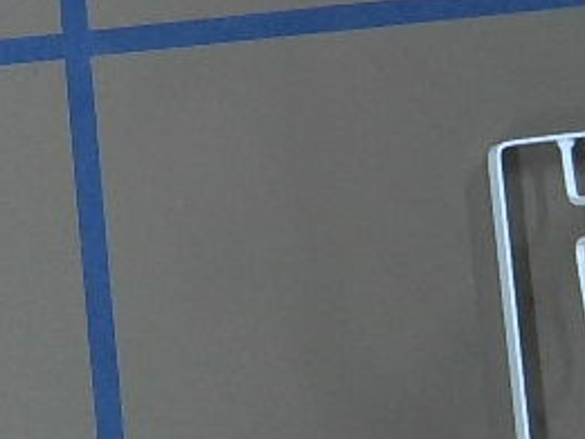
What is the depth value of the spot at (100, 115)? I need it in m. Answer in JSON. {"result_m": 0.39}
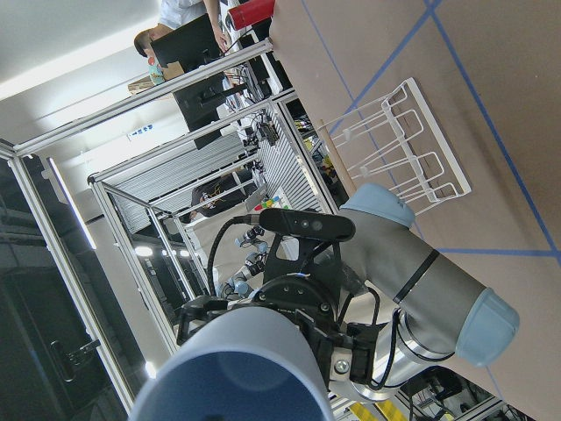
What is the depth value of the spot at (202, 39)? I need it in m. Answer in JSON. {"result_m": 2.09}
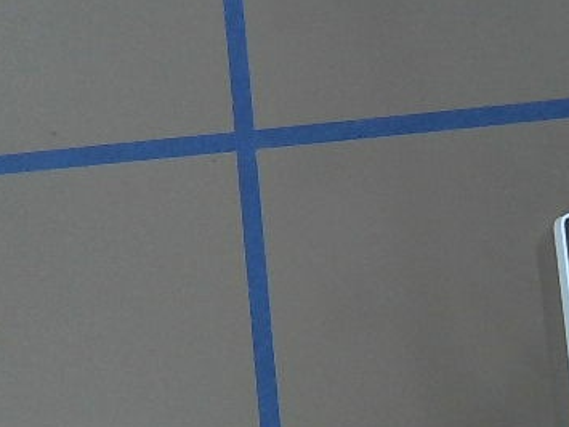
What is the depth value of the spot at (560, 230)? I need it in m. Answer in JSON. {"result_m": 0.35}
